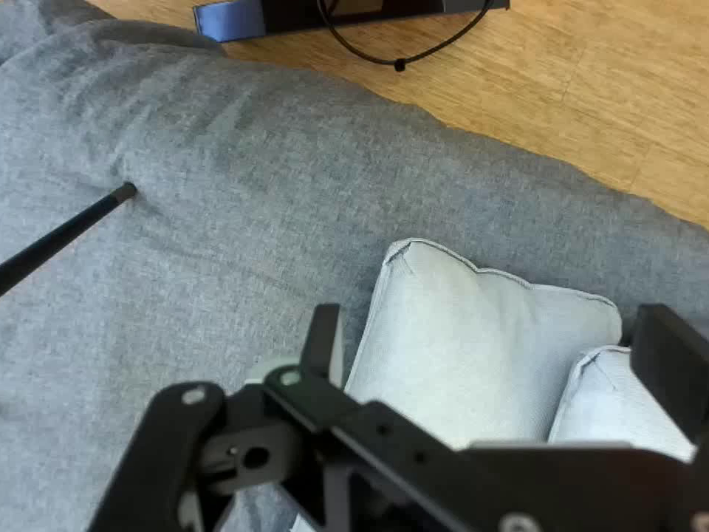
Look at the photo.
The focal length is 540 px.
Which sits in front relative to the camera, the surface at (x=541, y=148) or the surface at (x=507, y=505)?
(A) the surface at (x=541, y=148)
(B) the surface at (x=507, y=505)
B
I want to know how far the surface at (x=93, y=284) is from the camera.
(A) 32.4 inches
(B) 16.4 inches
A
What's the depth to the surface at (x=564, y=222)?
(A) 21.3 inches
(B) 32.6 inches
B
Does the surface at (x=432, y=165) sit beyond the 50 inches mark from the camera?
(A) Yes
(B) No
B
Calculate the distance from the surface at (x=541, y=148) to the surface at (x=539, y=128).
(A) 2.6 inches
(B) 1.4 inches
B
